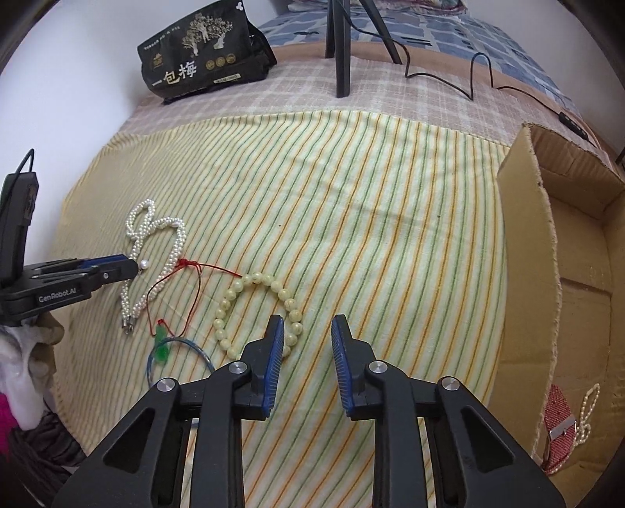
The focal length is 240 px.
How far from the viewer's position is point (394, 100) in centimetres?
20.4

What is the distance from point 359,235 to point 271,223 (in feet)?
0.21

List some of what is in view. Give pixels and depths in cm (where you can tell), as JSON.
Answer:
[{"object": "tripod leg", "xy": [340, 51]}, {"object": "green pendant", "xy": [162, 348], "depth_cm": 15.3}, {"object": "black snack bag", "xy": [203, 59]}, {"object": "cardboard box", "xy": [524, 235]}, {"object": "pale yellow bead bracelet", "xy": [258, 309]}, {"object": "red strap", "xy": [559, 422]}]

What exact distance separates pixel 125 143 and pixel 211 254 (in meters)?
0.35

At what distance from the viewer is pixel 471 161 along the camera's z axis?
158mm

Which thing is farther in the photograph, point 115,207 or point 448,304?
point 115,207

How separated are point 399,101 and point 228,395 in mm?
280

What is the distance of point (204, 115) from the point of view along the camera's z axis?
0.866 feet

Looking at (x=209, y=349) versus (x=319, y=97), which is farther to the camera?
(x=319, y=97)

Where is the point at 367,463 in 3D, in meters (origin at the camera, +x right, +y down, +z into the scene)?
(0.035, 0.121, 0.101)

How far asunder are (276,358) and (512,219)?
167 millimetres

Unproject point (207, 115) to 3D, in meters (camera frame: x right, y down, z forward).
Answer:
(-0.135, -0.195, 0.261)

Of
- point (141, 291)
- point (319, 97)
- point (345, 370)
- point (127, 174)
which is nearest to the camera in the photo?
point (345, 370)

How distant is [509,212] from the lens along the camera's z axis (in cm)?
12.1

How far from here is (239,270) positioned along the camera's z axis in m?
0.16

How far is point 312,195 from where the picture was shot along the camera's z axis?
17.4 cm

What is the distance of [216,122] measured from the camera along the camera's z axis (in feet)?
0.79

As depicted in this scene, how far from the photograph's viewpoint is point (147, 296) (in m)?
0.16
